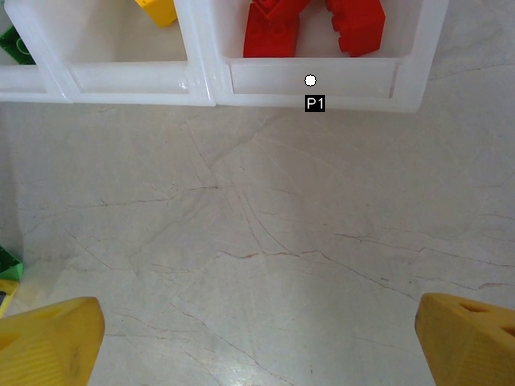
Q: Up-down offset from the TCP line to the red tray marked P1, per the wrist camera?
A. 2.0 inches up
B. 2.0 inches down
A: A
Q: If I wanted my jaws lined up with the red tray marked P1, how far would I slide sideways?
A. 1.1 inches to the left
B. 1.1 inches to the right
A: B
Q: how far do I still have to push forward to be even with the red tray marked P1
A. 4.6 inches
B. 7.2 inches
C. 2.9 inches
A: A
